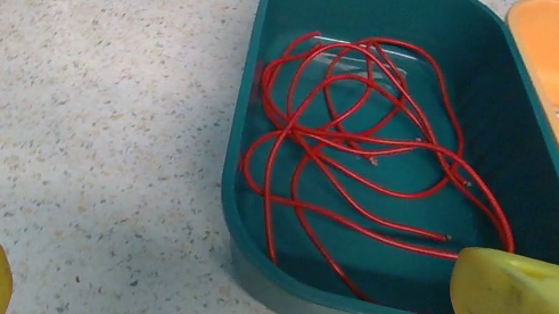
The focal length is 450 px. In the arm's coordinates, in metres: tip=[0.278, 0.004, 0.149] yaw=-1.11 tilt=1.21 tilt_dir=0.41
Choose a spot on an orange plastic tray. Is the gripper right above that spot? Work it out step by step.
Orange plastic tray: at (548, 29)
Spot straight below the gripper: below the picture
Gap right in the picture ≈ 0.249 m
Gap up in the picture ≈ 0.230 m
Picture right, in the arm's axes = (cos(yaw), sin(yaw)) = (cos(-1.11), sin(-1.11)) = (0.445, -0.896)
Picture up, in the arm's axes = (-sin(yaw), cos(yaw)) = (0.896, 0.445)
Move = gap right × picture right + gap up × picture up = 0.249 × (0.445, -0.896) + 0.230 × (0.896, 0.445) = (0.317, -0.121) m
Target = tip + move = (0.278, 0.004) + (0.317, -0.121) = (0.595, -0.117) m
Length of the move = √(0.317² + (-0.121)²) = 0.339 m
Lined up (within 0.02 m)? 0.339 ≥ 0.02, so no
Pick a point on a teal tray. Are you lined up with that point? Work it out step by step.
Teal tray: at (351, 3)
Spot straight below the gripper: below the picture
Gap right in the picture ≈ 0.103 m
Gap up in the picture ≈ 0.248 m
Picture right, in the arm's axes = (cos(yaw), sin(yaw)) = (cos(-1.11), sin(-1.11)) = (0.445, -0.896)
Picture up, in the arm's axes = (-sin(yaw), cos(yaw)) = (0.896, 0.445)
Move = gap right × picture right + gap up × picture up = 0.103 × (0.445, -0.896) + 0.248 × (0.896, 0.445) = (0.268, 0.018) m
Target = tip + move = (0.278, 0.004) + (0.268, 0.018) = (0.546, 0.022) m
Length of the move = √(0.268² + 0.018²) = 0.269 m
Lined up (within 0.02 m)? 0.269 ≥ 0.02, so no
